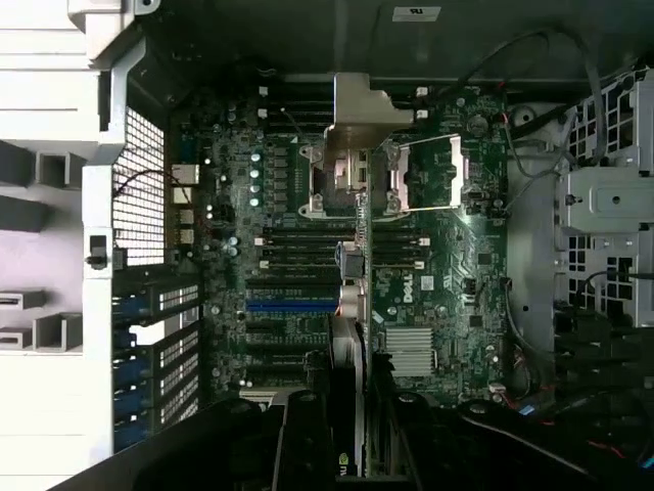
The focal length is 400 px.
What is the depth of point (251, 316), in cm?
37.5
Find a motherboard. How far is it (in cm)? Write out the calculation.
Pixel: (269, 217)
Endpoints: (178, 243), (505, 245)
Apparent span = sqrt((505 - 178)^2 + (245 - 243)^2) = 327 px
Physical span: about 30.0 cm
Depth = focal length * physical span / apparent span = 400 * 30.0 / 327 = 36.7 cm
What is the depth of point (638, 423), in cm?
29.0
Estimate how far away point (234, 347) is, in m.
0.376
